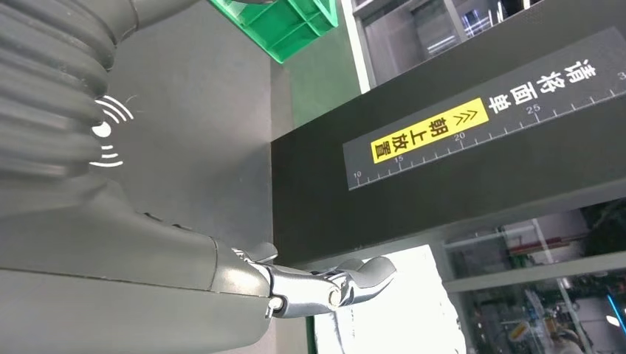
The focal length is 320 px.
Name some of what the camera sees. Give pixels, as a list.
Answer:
- black column (443, 169)

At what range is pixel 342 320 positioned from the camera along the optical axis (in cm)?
36.6

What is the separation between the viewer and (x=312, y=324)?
13.85 inches
